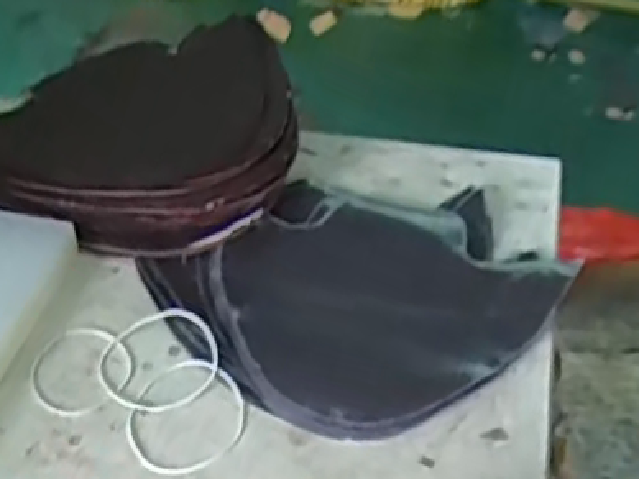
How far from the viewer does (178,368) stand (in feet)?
1.64

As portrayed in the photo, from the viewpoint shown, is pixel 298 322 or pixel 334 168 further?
pixel 334 168

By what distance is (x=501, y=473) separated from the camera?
45.2 cm

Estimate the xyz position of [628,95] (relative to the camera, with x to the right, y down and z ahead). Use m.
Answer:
(0.669, -0.312, 2.148)

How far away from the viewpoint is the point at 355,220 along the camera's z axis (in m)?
0.58

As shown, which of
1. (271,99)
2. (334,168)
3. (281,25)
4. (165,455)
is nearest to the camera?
(165,455)

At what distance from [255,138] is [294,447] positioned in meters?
0.18

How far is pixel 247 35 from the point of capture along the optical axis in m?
0.63

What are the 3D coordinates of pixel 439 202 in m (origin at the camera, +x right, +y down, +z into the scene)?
(0.073, -0.023, 0.600)

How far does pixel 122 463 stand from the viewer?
18.00 inches

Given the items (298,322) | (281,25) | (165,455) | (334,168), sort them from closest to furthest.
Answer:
(165,455)
(298,322)
(334,168)
(281,25)

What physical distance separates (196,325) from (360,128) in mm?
1948

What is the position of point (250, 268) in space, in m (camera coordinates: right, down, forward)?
(-0.038, 0.016, 0.532)

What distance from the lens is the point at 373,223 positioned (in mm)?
584

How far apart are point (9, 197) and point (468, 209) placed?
0.27 m

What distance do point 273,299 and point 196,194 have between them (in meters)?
0.08

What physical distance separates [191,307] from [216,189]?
0.07 metres

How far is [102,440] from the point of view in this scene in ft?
1.53

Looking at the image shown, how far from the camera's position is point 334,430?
0.47 m

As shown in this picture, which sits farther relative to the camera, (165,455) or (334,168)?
(334,168)

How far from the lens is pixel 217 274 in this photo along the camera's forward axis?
0.54 m

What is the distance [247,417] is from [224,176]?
0.454 ft

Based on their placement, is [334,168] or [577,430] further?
[577,430]
